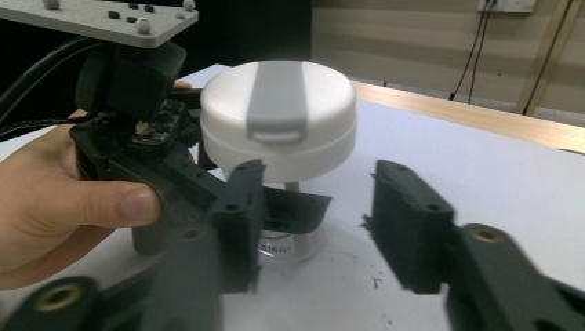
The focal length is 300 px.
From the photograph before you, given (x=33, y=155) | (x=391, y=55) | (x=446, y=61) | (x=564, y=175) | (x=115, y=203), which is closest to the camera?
(x=115, y=203)

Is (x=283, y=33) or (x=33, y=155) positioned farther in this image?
(x=283, y=33)

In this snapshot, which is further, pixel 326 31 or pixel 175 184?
pixel 326 31

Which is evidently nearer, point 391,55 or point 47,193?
point 47,193

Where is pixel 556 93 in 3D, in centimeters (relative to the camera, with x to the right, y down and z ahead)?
(101.9, -27.8, 114.6)

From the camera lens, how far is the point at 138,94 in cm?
13.2

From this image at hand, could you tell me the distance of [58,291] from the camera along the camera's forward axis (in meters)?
0.056

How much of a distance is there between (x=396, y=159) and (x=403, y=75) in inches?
51.95

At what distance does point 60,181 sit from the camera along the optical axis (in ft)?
0.446

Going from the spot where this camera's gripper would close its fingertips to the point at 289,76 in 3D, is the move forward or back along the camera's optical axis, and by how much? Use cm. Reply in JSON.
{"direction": "forward", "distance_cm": 5.0}

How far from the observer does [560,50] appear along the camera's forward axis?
107.4cm

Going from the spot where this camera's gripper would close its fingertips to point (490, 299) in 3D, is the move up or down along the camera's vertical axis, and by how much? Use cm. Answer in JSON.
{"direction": "down", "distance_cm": 1.7}

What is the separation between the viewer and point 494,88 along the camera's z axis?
1261 mm

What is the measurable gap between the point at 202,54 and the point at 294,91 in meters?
0.925

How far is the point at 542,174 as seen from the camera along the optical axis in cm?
24.9

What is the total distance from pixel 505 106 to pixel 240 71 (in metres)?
1.465

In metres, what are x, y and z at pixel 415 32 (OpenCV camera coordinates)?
(0.546, -0.585, 1.313)

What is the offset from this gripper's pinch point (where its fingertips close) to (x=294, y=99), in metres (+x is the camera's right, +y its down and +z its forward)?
(-0.008, -0.036, 0.023)

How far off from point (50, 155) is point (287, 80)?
5.04 inches

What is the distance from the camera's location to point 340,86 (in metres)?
0.148

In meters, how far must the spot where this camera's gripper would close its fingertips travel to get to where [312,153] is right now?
0.018

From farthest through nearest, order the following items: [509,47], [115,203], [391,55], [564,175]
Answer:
1. [391,55]
2. [509,47]
3. [564,175]
4. [115,203]

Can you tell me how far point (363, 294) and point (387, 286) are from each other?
0.62 inches

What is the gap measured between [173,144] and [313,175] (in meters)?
0.077

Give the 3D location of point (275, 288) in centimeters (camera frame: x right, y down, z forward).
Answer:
(-1.0, 7.8, 18.8)

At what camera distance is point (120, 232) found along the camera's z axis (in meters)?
0.240

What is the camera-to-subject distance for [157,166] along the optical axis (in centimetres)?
14.1
